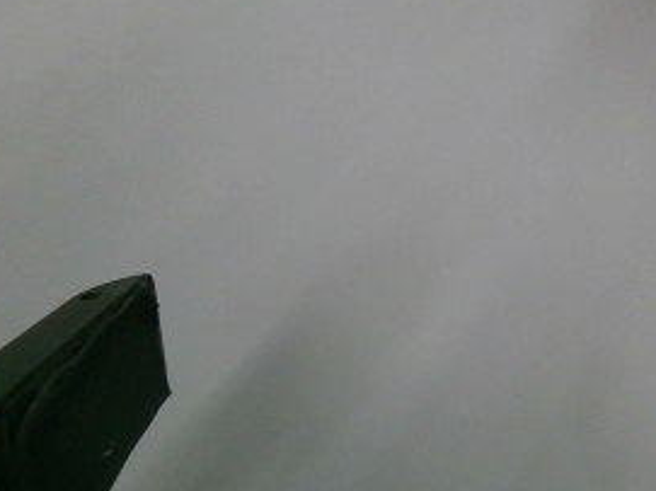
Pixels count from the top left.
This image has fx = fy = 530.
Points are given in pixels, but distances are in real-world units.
The distance from pixel 570,380 to pixel 88,482 is 14 centimeters.
When pixel 570,380 and pixel 88,482 are compared by camera distance, the farther is pixel 570,380.
Pixel 594,330 lies at roughly 16 centimeters from the camera.
From the viewpoint of this photo, pixel 204,289 is 15 centimeters away.
From where the picture was taken, pixel 485,441 is about 14 centimeters away.
The image puts pixel 211,344 at a depth of 15 centimeters.
From where the picture was taken, pixel 269,281 is about 15 centimeters away.
